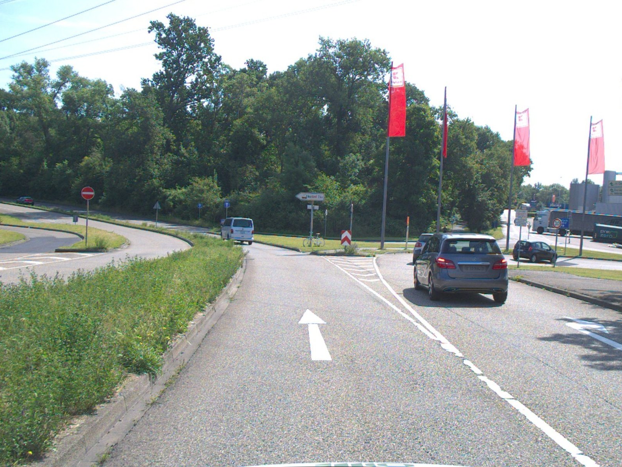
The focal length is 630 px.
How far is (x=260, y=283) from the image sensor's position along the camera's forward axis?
702 inches

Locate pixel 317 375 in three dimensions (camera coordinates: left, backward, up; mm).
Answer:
(-67, -6774, -1457)

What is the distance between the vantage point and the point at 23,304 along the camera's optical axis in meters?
6.93

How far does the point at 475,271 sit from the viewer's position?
13458 millimetres

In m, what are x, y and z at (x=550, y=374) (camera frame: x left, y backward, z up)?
(-2.67, -6.93, -1.49)

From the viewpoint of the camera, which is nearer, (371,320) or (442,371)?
(442,371)

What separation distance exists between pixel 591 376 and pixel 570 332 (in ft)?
10.9

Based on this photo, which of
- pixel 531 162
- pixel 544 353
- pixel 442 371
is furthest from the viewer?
pixel 531 162

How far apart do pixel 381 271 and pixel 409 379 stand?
17.2 meters

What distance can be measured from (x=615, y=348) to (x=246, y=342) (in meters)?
5.12

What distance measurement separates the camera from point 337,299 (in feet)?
47.5

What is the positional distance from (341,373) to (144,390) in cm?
211

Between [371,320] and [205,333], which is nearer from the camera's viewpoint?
[205,333]

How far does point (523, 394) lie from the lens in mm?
6005

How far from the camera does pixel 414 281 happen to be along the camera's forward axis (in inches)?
786

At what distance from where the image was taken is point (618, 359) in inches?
310

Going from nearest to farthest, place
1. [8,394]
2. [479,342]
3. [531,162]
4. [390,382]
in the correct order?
1. [8,394]
2. [390,382]
3. [479,342]
4. [531,162]

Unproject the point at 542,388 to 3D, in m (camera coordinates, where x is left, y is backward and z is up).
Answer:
(-2.34, -6.28, -1.50)

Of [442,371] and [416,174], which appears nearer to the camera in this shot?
[442,371]

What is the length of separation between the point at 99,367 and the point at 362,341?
4.15 meters

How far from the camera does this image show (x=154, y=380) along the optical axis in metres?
6.14

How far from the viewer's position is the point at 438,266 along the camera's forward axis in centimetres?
1360

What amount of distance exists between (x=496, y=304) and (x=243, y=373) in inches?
343
